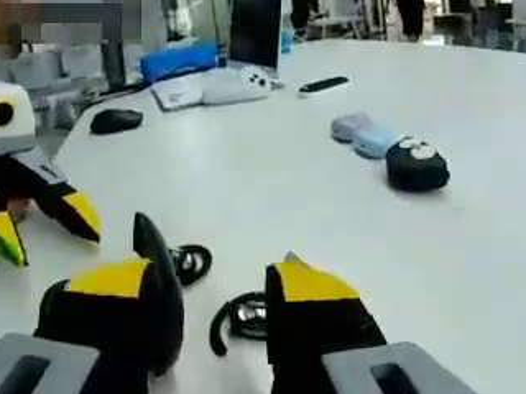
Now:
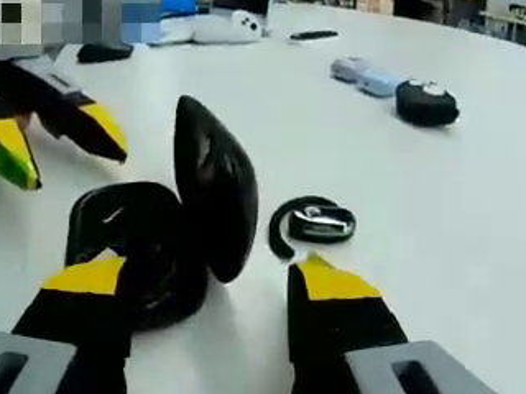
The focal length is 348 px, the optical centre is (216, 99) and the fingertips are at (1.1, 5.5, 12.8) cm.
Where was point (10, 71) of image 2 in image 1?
[7, 164]
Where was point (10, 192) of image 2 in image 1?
[8, 267]
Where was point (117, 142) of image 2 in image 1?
[92, 226]
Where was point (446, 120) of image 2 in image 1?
[437, 184]
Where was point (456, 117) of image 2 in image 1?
[447, 180]
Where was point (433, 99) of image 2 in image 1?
[421, 162]
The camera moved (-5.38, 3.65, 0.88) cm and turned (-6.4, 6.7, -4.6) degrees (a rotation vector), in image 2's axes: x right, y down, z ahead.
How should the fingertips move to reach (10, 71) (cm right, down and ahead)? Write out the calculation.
Same point in image 1: (7, 164)
Lens distortion: too large to triangulate
Estimated depth ≈ 24.0 cm
Right of the camera ≈ -16.3 cm
Down from the camera ≈ -2.2 cm
Offset = (right, down, depth) − fingertips = (-16.3, -2.2, 24.0) − (1.1, 5.5, 12.8) = (-17.4, -7.7, 11.2) cm
Between the fingers? no
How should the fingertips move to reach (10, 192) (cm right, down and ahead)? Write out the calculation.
Same point in image 1: (8, 267)
Lens distortion: too large to triangulate
Estimated depth ≈ 19.7 cm
Right of the camera ≈ -13.7 cm
Down from the camera ≈ 6.2 cm
Offset = (right, down, depth) − fingertips = (-13.7, 6.2, 19.7) − (1.1, 5.5, 12.8) = (-14.8, 0.7, 6.9) cm
Between the fingers? no
